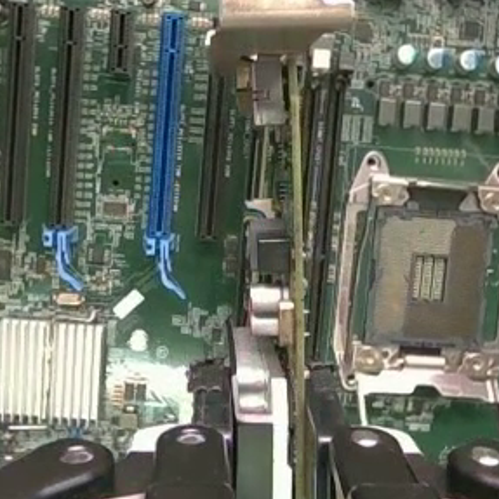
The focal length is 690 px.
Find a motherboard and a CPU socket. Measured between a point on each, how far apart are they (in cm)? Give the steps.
Motherboard: at (101, 273), depth ≈ 28.8 cm
CPU socket: at (432, 258), depth ≈ 29.1 cm
Difference in the image plane ≈ 14.0 cm
Depth difference = 29.1 − 28.8 = 0.3 cm
Distance = √(difference in the image plane² + depth difference²) = √(14.0² + 0.3²) = 14.0 cm
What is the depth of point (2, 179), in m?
0.276
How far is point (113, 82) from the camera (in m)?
0.282
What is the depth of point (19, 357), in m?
0.282
